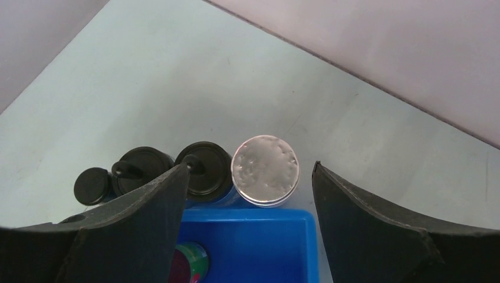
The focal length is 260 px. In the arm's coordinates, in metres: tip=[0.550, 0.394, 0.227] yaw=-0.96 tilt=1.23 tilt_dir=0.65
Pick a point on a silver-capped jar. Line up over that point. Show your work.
Silver-capped jar: at (265, 170)
Spot straight below the gripper: (258, 186)
Gap right in the image: about 0.006 m
Gap up in the image: about 0.013 m
Image right, in the arm's axes = (cos(yaw), sin(yaw)) = (cos(-0.96), sin(-0.96)) = (0.574, -0.819)
Image up, in the arm's axes = (-sin(yaw), cos(yaw)) = (0.819, 0.574)
Move = gap right * image right + gap up * image up = 0.006 * (0.574, -0.819) + 0.013 * (0.819, 0.574) = (0.014, 0.003) m
Target = tip + move = (0.550, 0.394) + (0.014, 0.003) = (0.564, 0.397) m
Length of the move = sqrt(0.014^2 + 0.003^2) = 0.014 m
Lined up to begin with (within 0.02 m)? 0.014 < 0.02, so yes
